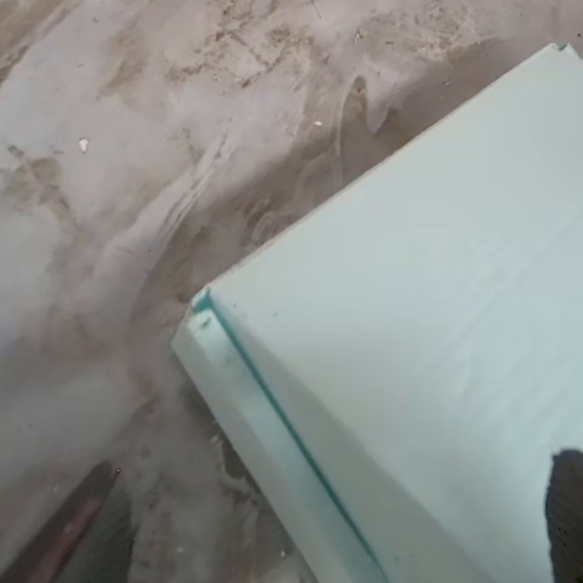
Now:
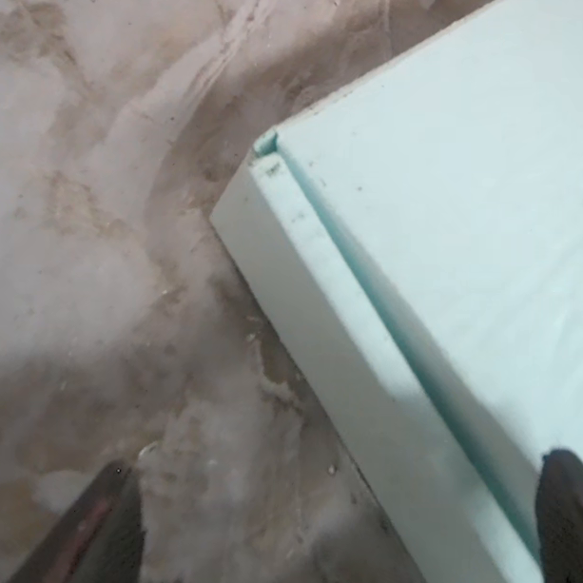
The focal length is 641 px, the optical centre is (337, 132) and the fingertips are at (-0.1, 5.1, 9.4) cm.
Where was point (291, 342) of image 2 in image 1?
[239, 450]
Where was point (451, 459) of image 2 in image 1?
[358, 554]
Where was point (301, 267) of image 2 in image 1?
[231, 402]
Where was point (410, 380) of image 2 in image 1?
[319, 491]
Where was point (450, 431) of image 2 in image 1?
[353, 531]
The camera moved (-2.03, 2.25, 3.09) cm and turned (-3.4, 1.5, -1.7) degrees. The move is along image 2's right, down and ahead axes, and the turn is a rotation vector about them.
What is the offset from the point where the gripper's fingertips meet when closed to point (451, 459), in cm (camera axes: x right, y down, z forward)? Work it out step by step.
Match in image 1: (358, 554)
Lens distortion: small
Without the rotation = (358, 554) rotated by (3.4, -1.5, 1.7) degrees = (329, 502)
Parallax in x = 329 - 451 = -122 px
Pixels from centre = 329 - 337 = -8 px
Depth = (focal length * move right - pixels from centre * move ahead) / parallax = (641 * (-2.03) - (-8) * 3.09) / (-122) = (-1301.23 - (-24.72)) / (-122) = -1276.51 / (-122) = 10.5 cm
Right of the camera ≈ 1.9 cm
Down from the camera ≈ 5.0 cm
Offset = (right, down, depth) - fingertips = (1.9, 5.0, 10.5) - (-0.1, 5.1, 9.4) = (2.0, -0.1, 1.1) cm
If I closed now, would that point be between the fingertips? maybe
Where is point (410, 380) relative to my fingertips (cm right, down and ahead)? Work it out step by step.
Match in image 1: (319, 491)
Lens distortion: small
Without the rotation = (319, 491) rotated by (3.4, -1.5, 1.7) degrees = (293, 442)
Parallax in x = 293 - 410 = -117 px
Pixels from centre = 293 - 337 = -44 px
Depth = (focal length * move right - pixels from centre * move ahead) / parallax = (641 * (-2.03) - (-44) * 3.09) / (-117) = (-1301.23 - (-135.96)) / (-117) = -1165.27 / (-117) = 10.0 cm
Right of the camera ≈ 1.1 cm
Down from the camera ≈ 3.6 cm
Offset = (right, down, depth) - fingertips = (1.1, 3.6, 10.0) - (-0.1, 5.1, 9.4) = (1.2, -1.5, 0.6) cm
If I closed now, would that point be between the fingertips? maybe
